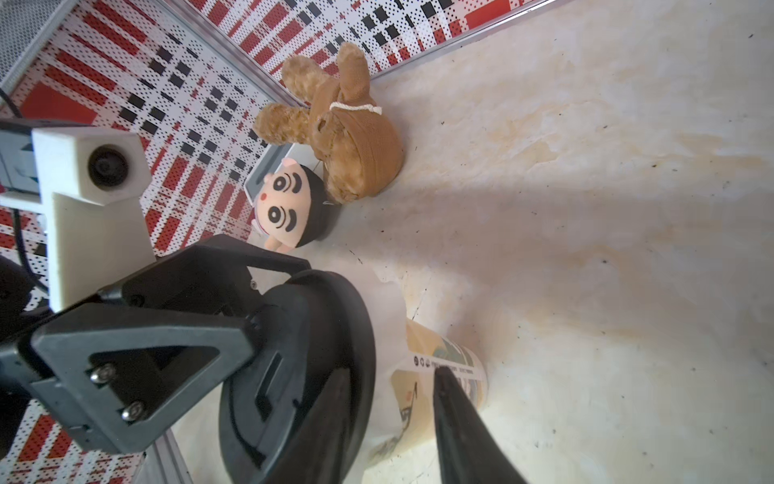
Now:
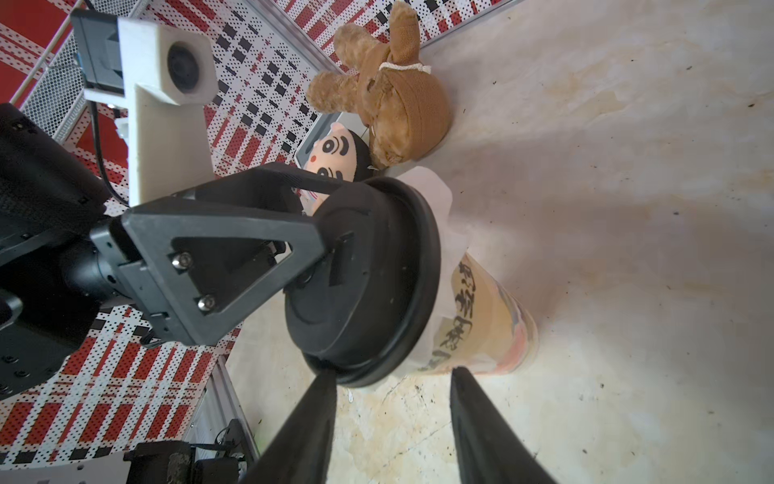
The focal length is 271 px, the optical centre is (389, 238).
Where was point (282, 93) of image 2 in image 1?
[228, 119]
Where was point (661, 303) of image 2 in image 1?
[598, 348]
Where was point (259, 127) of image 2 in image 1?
[202, 156]
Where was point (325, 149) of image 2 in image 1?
[277, 187]
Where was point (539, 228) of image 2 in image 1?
[490, 271]
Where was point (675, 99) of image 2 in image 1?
[597, 154]
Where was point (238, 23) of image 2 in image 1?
[174, 46]
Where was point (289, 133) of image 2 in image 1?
[238, 160]
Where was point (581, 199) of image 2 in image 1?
[525, 244]
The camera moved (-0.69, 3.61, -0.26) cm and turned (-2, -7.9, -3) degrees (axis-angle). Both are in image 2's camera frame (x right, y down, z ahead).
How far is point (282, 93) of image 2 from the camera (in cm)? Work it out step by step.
Same point in image 1: (228, 119)
Lens distortion: small, but non-square pixels can throw off triangulation
Depth by eye ≈ 68.6 cm
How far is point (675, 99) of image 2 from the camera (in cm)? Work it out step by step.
Same point in image 1: (597, 154)
Lens distortion: small, but non-square pixels can throw off triangulation
Depth by eye ≈ 21.7 cm
